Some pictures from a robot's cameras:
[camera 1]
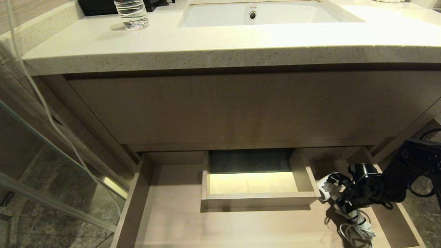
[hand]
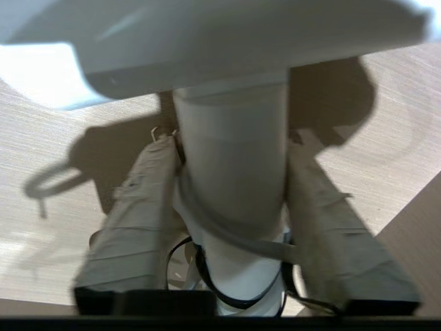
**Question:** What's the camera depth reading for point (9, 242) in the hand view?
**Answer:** 15.3 centimetres

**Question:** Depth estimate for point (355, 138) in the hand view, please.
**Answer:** 15.3 centimetres

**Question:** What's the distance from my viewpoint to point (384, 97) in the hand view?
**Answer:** 14.2 centimetres

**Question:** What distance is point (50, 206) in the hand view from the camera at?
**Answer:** 14.4 centimetres

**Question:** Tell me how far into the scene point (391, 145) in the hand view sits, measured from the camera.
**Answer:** 15.9 centimetres

